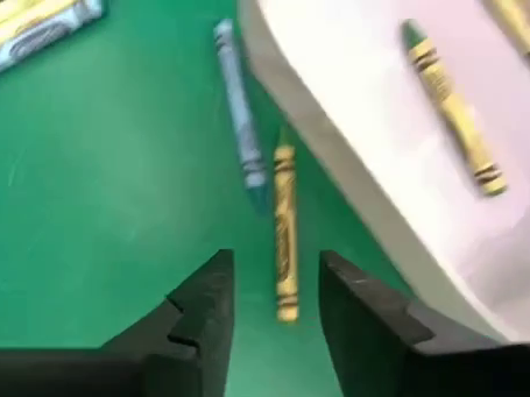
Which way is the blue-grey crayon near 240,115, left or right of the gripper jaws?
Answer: Left, judging by the image.
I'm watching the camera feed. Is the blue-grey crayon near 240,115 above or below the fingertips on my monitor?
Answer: The blue-grey crayon near 240,115 appears above the fingertips in the shot.
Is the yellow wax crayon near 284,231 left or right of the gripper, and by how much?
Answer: 0.6 cm to the right, roughly.
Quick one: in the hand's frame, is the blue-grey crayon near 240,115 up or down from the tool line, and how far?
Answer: Move the gripper 3.3 cm up.
